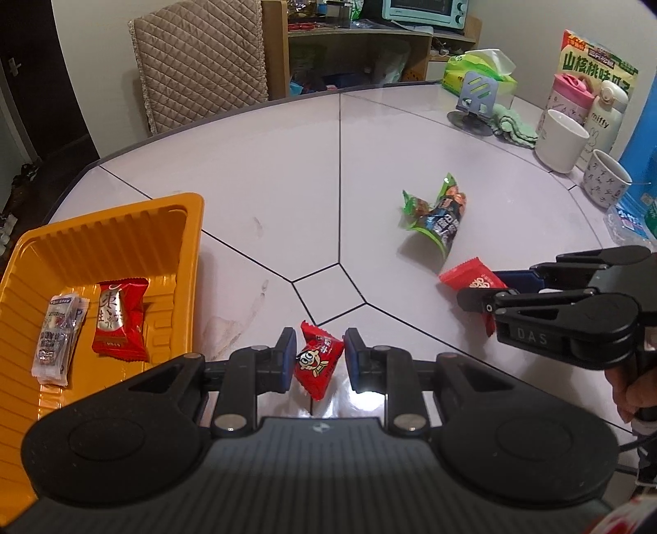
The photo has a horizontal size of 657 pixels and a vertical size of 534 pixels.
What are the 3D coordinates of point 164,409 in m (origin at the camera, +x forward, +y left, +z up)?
(0.060, 0.037, -0.036)

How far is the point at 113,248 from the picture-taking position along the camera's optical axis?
0.224 metres

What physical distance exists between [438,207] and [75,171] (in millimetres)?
2482

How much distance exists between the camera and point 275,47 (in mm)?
783

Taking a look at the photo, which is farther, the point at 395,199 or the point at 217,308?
the point at 395,199

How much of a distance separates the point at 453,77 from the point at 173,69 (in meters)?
0.830

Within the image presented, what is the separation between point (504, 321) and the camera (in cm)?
14.8

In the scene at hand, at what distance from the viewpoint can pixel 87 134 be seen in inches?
75.86

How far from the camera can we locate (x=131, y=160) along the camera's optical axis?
382mm

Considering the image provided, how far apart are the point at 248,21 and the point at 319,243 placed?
3.059ft

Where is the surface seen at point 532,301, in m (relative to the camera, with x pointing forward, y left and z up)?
(0.146, -0.124, -0.025)

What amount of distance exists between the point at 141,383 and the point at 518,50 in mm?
1442

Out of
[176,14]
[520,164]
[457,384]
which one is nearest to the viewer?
[457,384]

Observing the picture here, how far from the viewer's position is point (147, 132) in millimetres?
1093

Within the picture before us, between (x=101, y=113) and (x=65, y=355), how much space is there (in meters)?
1.217

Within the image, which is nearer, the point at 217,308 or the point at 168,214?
the point at 168,214

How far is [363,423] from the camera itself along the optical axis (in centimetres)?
6.1

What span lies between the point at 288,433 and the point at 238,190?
0.305m

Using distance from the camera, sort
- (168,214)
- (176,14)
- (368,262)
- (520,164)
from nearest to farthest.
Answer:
(168,214), (368,262), (520,164), (176,14)

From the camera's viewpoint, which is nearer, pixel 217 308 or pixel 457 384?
pixel 457 384

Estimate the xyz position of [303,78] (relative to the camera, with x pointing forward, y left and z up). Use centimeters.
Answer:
(114.8, 7.2, 77.6)

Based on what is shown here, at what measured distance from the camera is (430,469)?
44 mm

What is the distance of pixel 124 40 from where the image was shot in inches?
29.22
